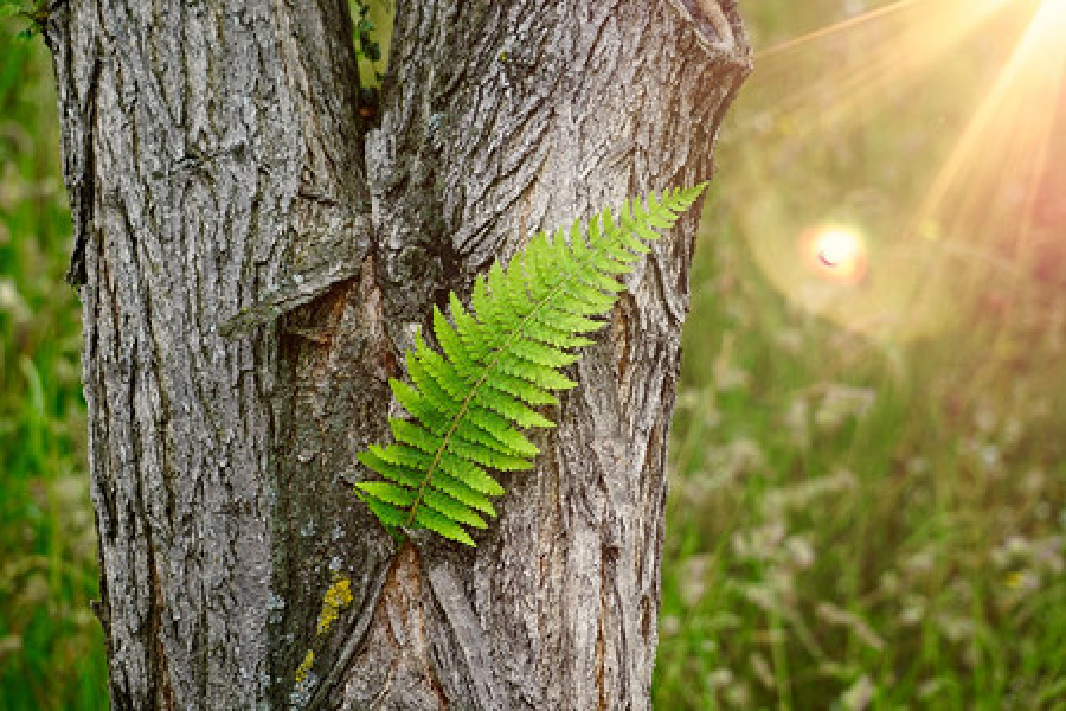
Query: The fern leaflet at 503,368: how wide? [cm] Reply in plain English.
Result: The span of the fern leaflet at 503,368 from edge to edge is 6.9 cm.
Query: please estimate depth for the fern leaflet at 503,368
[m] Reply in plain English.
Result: From where the picture was taken, the fern leaflet at 503,368 is about 0.561 m away.
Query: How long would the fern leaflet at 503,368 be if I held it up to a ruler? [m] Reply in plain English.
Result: The length of the fern leaflet at 503,368 is about 0.205 m.
